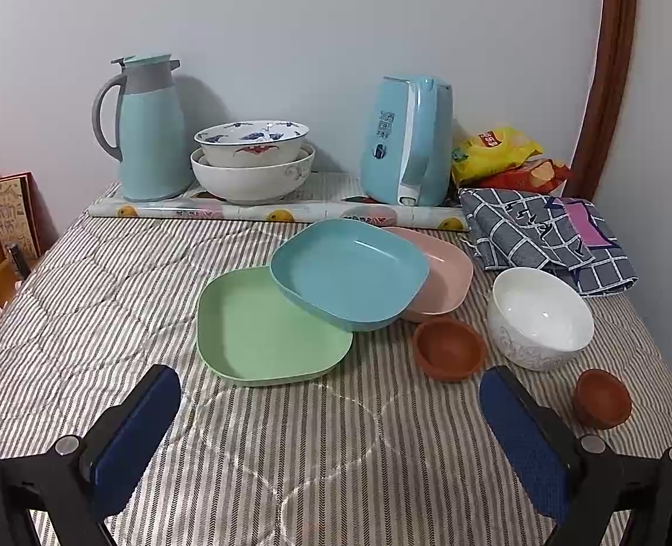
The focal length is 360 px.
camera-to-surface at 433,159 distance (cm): 49.9
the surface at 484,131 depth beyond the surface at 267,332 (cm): 27.7
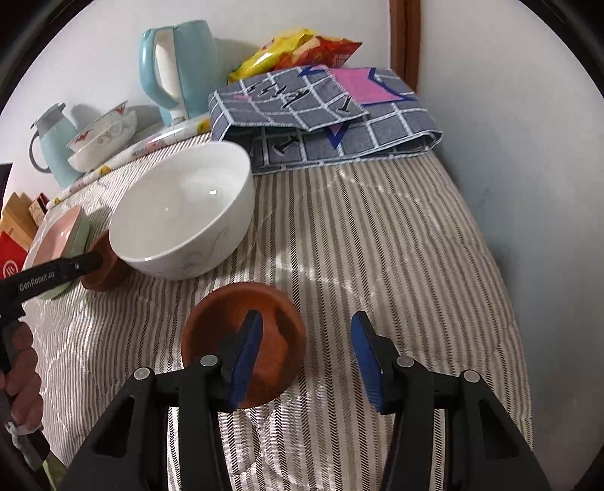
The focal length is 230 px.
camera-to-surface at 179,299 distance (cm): 16.1
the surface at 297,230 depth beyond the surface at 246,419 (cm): 7.1
